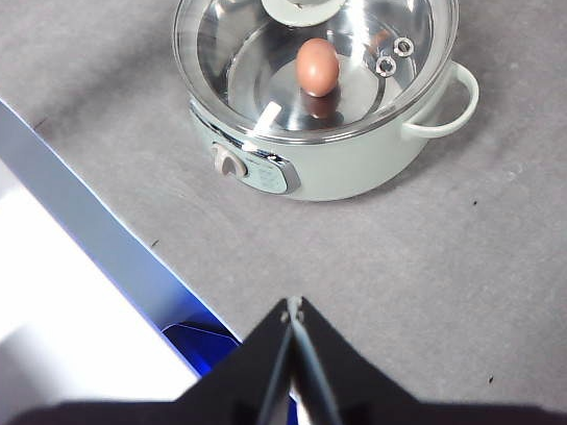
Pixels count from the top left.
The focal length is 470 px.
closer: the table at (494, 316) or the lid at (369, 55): the table
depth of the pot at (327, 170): 40 cm
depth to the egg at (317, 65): 44 cm
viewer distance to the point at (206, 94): 40 cm
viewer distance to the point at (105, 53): 60 cm
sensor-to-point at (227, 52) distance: 49 cm
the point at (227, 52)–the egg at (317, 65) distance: 11 cm
